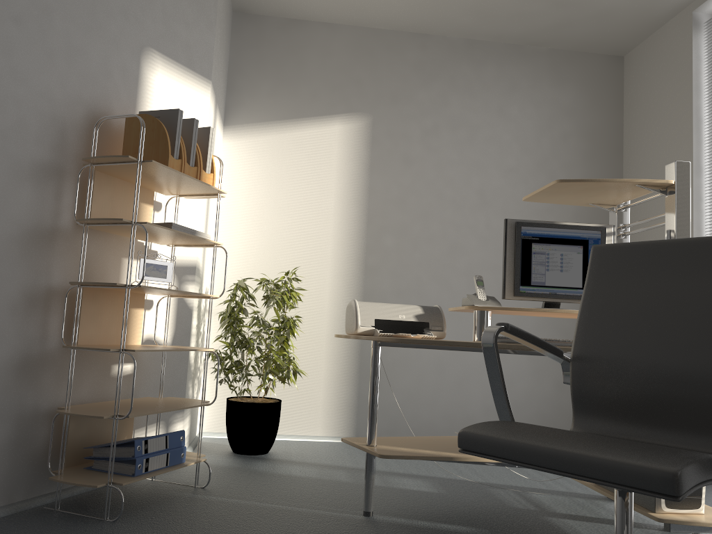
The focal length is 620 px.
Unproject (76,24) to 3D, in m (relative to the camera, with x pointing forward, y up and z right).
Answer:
(2.60, 1.02, -1.18)

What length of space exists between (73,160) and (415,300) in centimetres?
251

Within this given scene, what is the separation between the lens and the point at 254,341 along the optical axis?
364 cm

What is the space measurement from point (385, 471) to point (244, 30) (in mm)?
3158

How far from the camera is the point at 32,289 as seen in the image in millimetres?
2412

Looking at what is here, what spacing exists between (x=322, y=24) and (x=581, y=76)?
2009 mm

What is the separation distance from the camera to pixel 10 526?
2.17 m

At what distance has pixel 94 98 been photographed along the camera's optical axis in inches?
107

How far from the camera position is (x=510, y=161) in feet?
15.1

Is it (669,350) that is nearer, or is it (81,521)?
(669,350)

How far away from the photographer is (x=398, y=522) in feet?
8.07

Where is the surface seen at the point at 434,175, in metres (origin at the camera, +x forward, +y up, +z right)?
(4.51, 0.67, 0.57)

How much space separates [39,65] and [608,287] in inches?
88.4

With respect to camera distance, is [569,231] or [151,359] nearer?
[569,231]

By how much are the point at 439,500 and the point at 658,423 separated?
4.85ft

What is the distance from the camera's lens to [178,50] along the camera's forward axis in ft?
10.7

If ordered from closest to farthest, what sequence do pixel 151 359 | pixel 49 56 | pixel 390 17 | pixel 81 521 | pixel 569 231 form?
pixel 81 521
pixel 49 56
pixel 569 231
pixel 151 359
pixel 390 17

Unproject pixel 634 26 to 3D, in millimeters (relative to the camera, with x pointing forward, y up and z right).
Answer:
(4341, 1691, 1961)

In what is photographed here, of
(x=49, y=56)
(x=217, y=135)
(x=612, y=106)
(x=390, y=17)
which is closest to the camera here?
(x=49, y=56)

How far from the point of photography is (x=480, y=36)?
15.1 ft

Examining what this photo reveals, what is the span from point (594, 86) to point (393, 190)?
1.80m

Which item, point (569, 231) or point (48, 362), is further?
point (569, 231)

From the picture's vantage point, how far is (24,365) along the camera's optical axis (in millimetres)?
2383
